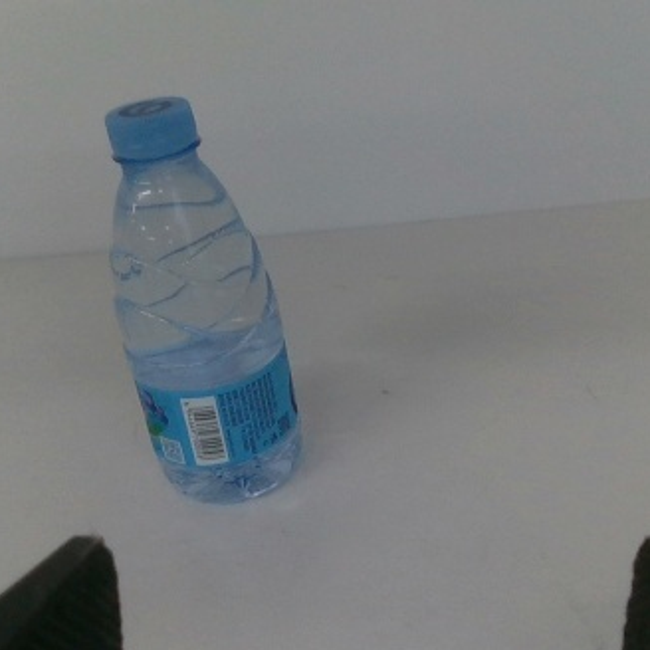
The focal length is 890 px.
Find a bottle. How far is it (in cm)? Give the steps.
Pixel: (197, 308)
Endpoints: (146, 99), (242, 500)
Size in the image = √((242 - 146)² + (500 - 99)²) = 412 px
Physical size ≈ 16.9 cm
Depth = focal length · physical size / size in the image = 890 · 16.9 / 412 = 36.5 cm
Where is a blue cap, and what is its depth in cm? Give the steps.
Pixel: (153, 131)
Endpoints: (111, 138), (192, 119)
Size in the image = √((192 - 111)² + (138 - 119)²) = 83 px
Physical size ≈ 2.9 cm
Depth = focal length · physical size / size in the image = 890 · 2.9 / 83 = 31.1 cm
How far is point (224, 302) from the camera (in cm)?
34.2
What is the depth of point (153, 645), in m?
0.328
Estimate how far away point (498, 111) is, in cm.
59.8
